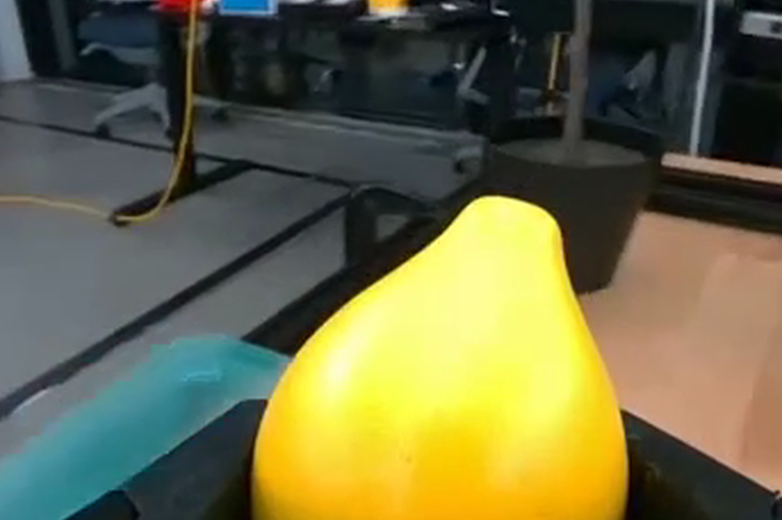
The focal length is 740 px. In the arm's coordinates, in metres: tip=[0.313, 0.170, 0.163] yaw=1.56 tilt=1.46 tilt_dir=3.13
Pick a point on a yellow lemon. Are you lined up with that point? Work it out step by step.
Yellow lemon: at (438, 473)
Where the gripper would land if lowered straight down: below the picture
Offset right in the picture ≈ -0.002 m
Offset up in the picture ≈ -0.031 m (measured parallel to the ground, though from here the point appears above the landing spot)
Picture right, in the arm's axes = (cos(yaw), sin(yaw)) = (cos(1.56), sin(1.56)) = (0.011, 1.000)
Picture up, in the arm's axes = (-sin(yaw), cos(yaw)) = (-1.000, 0.011)
Move = offset right × picture right + offset up × picture up = -0.002 × (0.011, 1.000) + (-0.031) × (-1.000, 0.011) = (0.031, -0.002) m
Goal = tip + move = (0.313, 0.170) + (0.031, -0.002) = (0.344, 0.168) m
Distance to move = √(0.031² + (-0.002)²) = 0.031 m
Lined up (within 0.02 m)? 0.031 ≥ 0.02, so no
